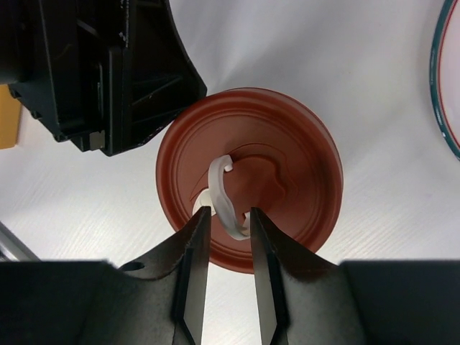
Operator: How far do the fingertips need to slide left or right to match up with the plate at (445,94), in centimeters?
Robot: right 13.3 centimeters
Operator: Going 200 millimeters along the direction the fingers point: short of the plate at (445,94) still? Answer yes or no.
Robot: no
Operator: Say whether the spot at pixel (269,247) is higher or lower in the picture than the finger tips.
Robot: lower
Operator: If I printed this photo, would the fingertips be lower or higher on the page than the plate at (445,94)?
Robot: lower
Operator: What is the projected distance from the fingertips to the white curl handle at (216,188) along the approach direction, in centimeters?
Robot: 0.8 centimeters
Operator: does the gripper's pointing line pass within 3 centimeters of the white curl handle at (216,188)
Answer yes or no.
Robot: yes
